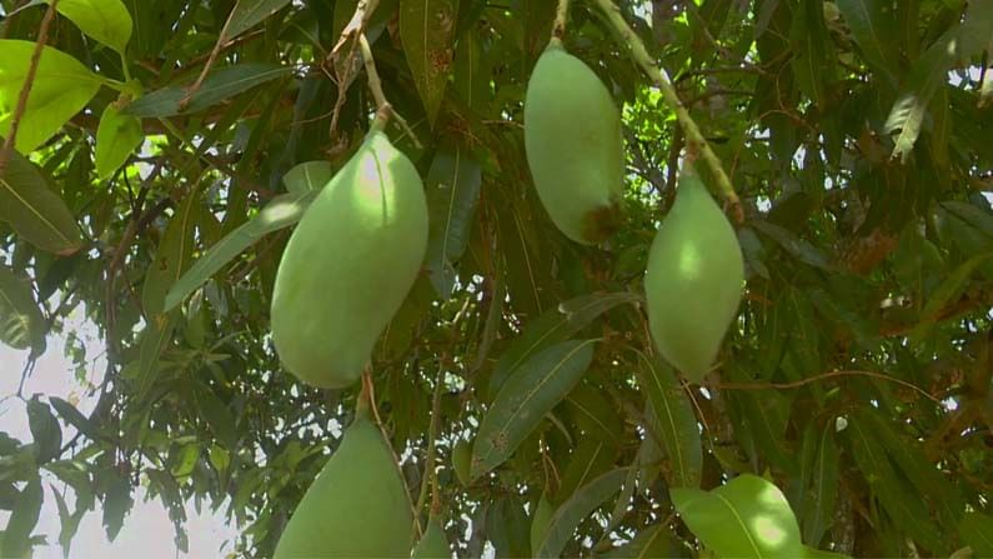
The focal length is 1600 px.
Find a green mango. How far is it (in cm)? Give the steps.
Position in the image: (350, 265)
Opposite edges: (302, 380), (395, 148)
Size in pixels = √((395 − 302)² + (380 − 148)²) = 250 px
Physical size ≈ 12.0 cm
Distance from the camera = focal length × physical size / size in pixels = 1600 × 12.0 / 250 = 76.8 cm
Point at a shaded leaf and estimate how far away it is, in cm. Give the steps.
Position in the image: (207, 90)
Opposite edges: (124, 111), (291, 68)
Size in pixels = √((291 − 124)² + (111 − 68)²) = 172 px
Physical size ≈ 13.0 cm
Distance from the camera = focal length × physical size / size in pixels = 1600 × 13.0 / 172 = 120.9 cm
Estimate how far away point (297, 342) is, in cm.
76.3
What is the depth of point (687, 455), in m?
1.231
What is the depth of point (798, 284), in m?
1.732
